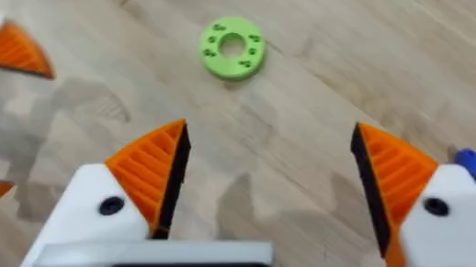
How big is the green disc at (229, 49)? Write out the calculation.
Real size ≈ 8.7 cm
Opposite edges: (200, 49), (265, 49)
Size in the image = 265 - 200 = 65 px
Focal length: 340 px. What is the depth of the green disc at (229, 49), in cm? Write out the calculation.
Distance from the camera = focal length · real size / size in the image = 340 · 8.7 / 65 = 45.5 cm
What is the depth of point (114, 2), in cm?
48.4
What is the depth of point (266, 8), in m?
0.491
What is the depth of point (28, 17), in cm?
47.4
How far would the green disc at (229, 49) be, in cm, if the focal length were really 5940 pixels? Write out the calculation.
Distance from the camera = focal length · real size / size in the image = 5940 · 8.7 / 65 = 795.0 cm
